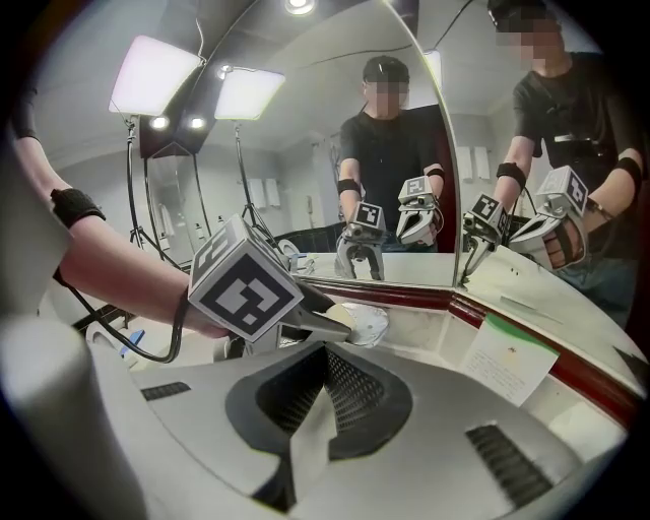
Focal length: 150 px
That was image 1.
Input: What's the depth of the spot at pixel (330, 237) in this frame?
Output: Looks like 2.11 meters.
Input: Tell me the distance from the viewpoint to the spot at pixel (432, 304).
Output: Roughly 0.20 meters from the viewpoint.
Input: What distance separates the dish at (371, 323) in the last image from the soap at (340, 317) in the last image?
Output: Best guess: 0.05 meters.
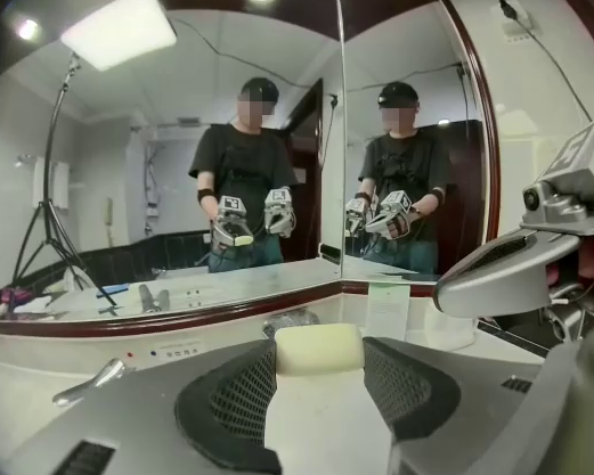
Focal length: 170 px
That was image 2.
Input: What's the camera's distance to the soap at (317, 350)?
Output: Close to 0.09 meters.
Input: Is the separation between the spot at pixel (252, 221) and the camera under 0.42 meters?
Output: No.
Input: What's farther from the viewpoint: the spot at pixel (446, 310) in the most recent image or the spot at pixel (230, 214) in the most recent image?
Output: The spot at pixel (230, 214) in the most recent image, it's more distant.
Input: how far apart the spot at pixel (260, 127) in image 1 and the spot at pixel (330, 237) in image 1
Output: They're about 1.66 meters apart.
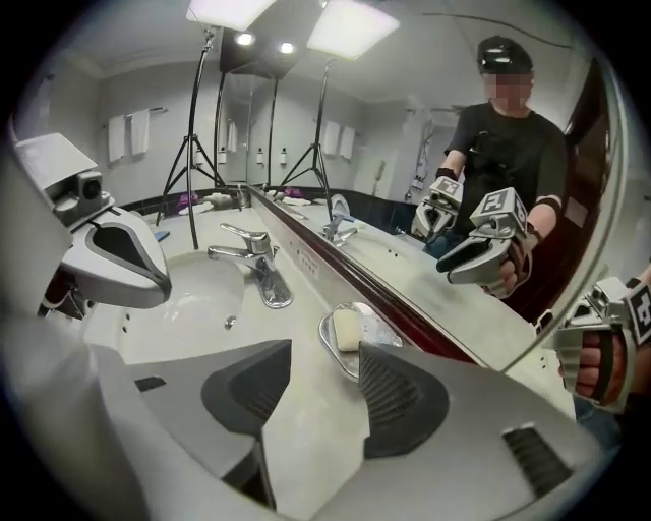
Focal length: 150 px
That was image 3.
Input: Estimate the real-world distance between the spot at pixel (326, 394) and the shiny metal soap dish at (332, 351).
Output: Looks like 0.09 meters.
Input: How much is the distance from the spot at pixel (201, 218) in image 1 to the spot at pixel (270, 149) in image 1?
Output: Approximately 1.32 meters.
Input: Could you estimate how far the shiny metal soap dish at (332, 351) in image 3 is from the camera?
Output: Close to 0.16 meters.
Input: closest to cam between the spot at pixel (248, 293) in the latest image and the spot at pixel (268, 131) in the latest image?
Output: That would be the spot at pixel (248, 293) in the latest image.
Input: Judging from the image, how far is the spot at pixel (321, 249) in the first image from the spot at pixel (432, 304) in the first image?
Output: Approximately 1.97 meters.
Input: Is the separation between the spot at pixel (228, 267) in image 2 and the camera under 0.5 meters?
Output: No.
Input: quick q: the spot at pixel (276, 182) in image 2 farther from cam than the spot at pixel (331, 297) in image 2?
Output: Yes.
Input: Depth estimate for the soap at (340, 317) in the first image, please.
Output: Looks like 0.22 meters.
